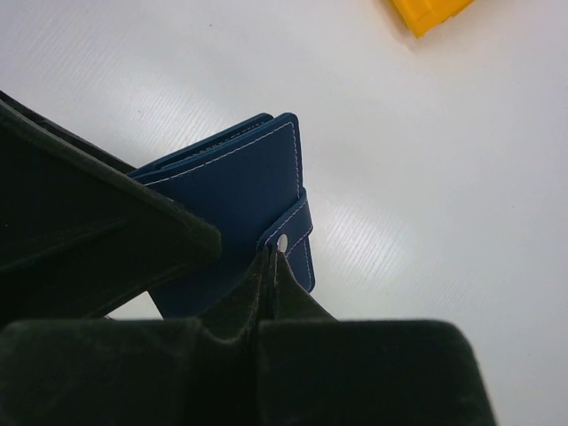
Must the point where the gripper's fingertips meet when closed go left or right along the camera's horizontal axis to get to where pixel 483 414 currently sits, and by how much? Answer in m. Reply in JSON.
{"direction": "right", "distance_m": 0.023}

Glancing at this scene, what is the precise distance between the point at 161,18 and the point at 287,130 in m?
0.32

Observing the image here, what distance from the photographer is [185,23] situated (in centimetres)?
36.7

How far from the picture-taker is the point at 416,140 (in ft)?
1.33

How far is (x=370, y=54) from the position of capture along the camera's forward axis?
0.40m

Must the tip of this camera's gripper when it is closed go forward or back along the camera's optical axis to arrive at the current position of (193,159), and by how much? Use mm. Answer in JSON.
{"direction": "back", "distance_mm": 30}

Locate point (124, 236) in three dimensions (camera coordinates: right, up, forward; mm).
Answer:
(-49, -7, 104)

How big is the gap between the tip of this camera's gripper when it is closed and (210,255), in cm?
3.1

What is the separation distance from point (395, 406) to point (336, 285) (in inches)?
14.63

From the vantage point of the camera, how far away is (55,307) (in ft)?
0.32

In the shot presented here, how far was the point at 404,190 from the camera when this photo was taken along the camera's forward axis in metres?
0.40

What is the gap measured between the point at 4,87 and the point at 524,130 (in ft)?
1.91

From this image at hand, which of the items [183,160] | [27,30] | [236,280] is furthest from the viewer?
[27,30]

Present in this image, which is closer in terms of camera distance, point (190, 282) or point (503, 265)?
point (190, 282)

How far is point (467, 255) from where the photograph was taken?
41.5cm

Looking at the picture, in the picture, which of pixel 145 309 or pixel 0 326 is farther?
pixel 145 309

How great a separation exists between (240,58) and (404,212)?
0.825 ft

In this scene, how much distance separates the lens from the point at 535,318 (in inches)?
16.85

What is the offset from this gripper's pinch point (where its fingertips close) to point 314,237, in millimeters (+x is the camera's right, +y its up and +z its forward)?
(37, -5, 239)

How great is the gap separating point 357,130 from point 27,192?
1.158ft

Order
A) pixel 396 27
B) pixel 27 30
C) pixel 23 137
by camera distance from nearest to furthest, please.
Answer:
pixel 23 137 < pixel 27 30 < pixel 396 27

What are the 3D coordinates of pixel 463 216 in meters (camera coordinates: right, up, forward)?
(0.212, -0.001, 0.413)

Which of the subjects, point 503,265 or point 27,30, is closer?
point 27,30

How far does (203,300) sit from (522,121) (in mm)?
455

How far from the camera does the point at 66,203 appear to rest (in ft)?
0.30

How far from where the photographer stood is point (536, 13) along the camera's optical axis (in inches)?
16.76

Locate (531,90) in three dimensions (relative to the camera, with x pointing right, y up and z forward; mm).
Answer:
(303, 154, 425)
